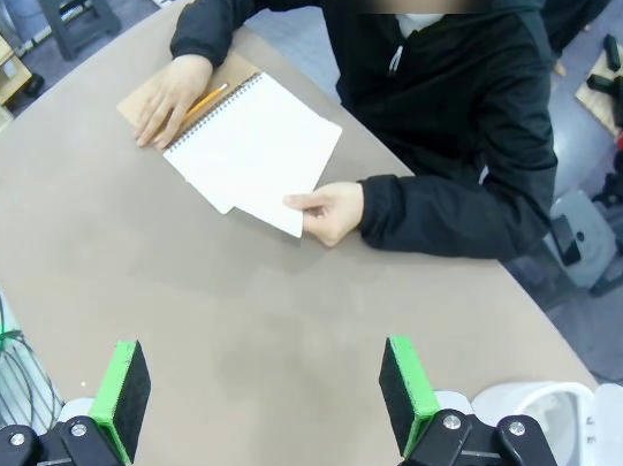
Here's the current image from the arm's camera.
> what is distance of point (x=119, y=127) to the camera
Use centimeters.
That's 61.1 cm.
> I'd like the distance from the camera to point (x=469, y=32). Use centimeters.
The camera is 48.9 cm from point (x=469, y=32).
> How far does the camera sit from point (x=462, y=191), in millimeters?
517 mm from the camera.
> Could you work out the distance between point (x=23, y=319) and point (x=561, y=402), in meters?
roughly 0.752 m
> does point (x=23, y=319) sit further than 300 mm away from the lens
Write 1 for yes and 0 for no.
1
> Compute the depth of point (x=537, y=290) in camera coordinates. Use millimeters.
I'd estimate 1313 mm.
